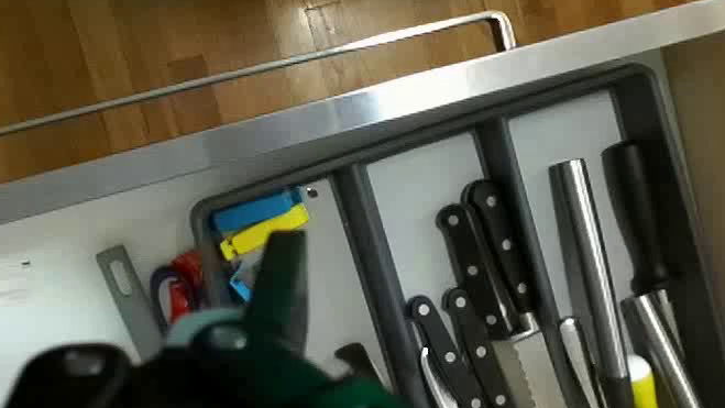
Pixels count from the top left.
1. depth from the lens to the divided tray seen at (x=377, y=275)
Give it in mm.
569mm
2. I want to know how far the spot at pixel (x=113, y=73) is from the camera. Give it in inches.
46.2in
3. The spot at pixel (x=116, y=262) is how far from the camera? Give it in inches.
21.9in
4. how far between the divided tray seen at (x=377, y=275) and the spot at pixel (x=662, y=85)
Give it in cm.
24.8cm
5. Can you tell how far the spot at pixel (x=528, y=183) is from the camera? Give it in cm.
58.3cm
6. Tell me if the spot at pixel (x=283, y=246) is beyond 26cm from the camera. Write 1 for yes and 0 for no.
0
